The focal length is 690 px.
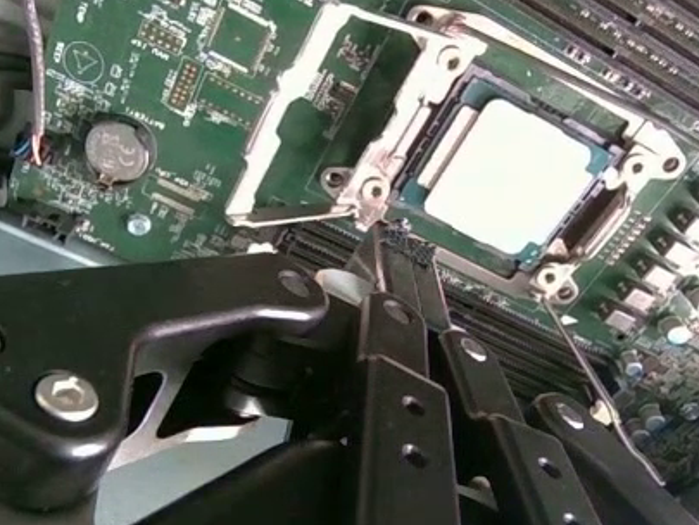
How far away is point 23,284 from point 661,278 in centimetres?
21.6

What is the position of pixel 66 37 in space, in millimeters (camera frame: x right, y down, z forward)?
(-85, -68, 208)

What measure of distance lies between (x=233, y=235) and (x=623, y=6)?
0.141 metres

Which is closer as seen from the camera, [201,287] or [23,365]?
[23,365]

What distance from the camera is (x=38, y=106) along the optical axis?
7.73 inches

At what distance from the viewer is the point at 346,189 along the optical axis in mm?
214

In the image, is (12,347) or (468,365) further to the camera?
(468,365)

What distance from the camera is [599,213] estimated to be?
0.233 m

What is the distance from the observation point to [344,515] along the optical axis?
0.072m

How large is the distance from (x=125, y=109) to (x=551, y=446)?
17.4 cm

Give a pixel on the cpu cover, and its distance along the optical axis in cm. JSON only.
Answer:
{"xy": [309, 111], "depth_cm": 21.8}

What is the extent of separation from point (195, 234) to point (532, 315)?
0.127 m

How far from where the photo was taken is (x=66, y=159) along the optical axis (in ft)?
0.744

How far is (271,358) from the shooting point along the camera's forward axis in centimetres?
10.9

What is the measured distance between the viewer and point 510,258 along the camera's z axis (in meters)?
0.238

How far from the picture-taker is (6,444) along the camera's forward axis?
0.212 feet

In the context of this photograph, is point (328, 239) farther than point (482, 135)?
Yes

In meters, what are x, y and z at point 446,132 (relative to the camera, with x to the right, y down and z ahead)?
(0.030, -0.040, 0.214)
